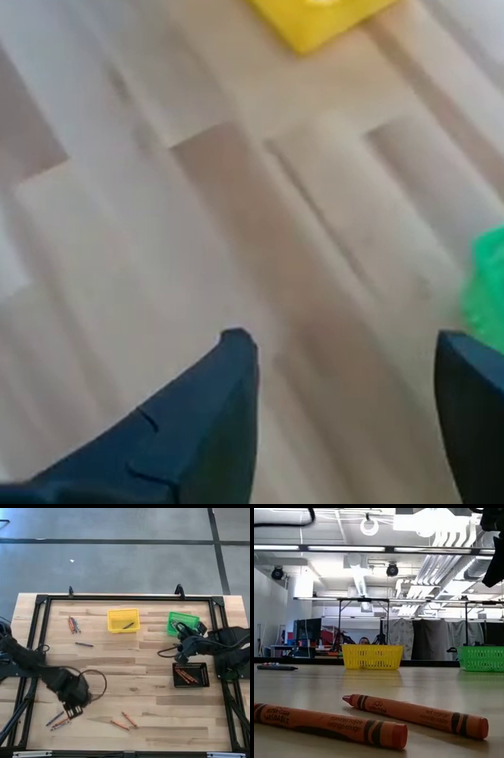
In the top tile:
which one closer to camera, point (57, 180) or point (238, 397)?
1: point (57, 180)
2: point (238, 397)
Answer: 2: point (238, 397)
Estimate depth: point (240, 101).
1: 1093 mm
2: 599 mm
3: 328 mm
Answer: 3: 328 mm
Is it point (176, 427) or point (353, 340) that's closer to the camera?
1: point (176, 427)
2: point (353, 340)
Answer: 1: point (176, 427)
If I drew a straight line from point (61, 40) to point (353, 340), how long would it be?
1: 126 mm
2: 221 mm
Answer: 2: 221 mm
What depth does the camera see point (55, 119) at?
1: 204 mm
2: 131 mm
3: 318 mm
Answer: 3: 318 mm
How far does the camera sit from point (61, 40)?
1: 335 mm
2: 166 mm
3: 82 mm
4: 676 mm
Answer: 1: 335 mm
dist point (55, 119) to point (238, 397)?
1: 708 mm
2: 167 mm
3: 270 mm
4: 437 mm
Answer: 3: 270 mm
